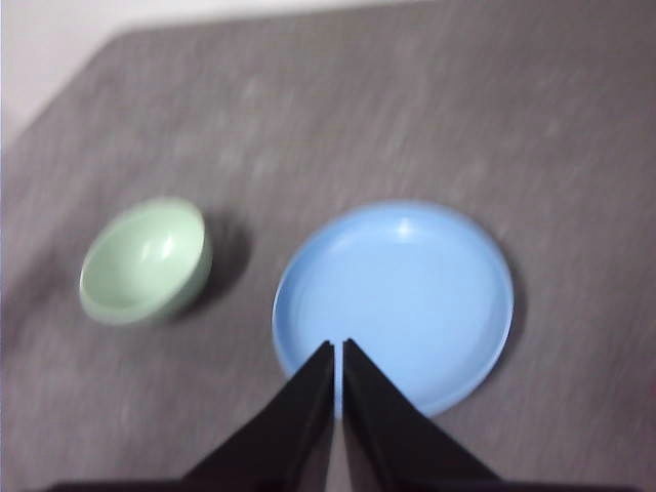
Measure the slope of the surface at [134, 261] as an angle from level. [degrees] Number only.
43
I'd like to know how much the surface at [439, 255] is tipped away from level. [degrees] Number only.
5
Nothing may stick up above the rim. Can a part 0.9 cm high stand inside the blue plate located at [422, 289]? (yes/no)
Yes
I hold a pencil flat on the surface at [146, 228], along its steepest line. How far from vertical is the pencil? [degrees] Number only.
30
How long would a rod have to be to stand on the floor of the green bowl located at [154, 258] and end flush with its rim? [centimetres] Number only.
4.6
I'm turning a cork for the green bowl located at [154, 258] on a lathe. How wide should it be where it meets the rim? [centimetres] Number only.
12.9
